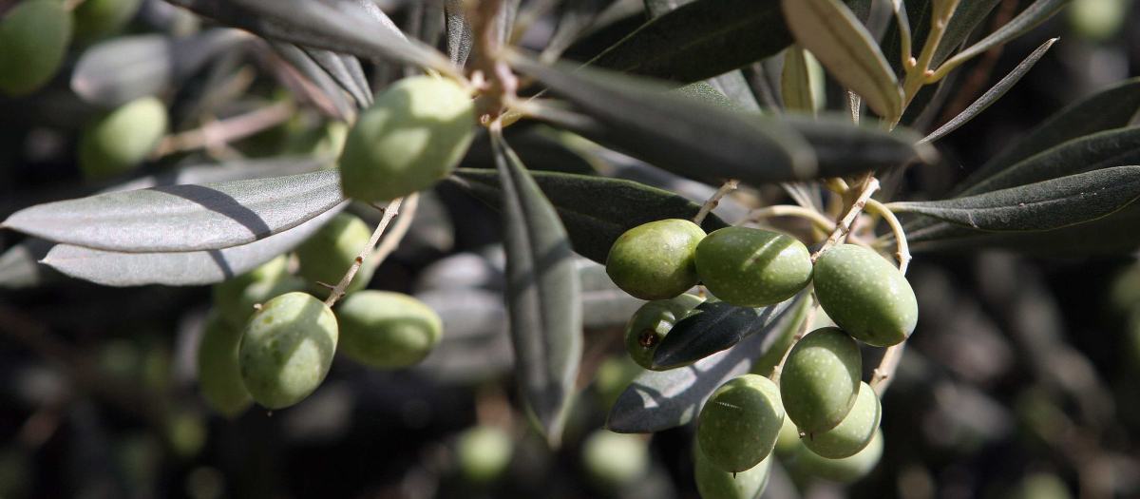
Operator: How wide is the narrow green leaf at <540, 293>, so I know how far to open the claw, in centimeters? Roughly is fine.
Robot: 1 centimeter
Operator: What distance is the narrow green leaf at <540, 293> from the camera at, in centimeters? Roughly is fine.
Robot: 14 centimeters
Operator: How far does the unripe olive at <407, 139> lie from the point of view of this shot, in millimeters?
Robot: 130 millimeters
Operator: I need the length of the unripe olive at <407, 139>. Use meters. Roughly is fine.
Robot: 0.02 meters
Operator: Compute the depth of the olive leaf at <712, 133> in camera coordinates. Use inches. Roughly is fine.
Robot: 4 inches
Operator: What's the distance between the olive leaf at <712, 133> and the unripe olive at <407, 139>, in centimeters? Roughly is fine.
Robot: 4 centimeters
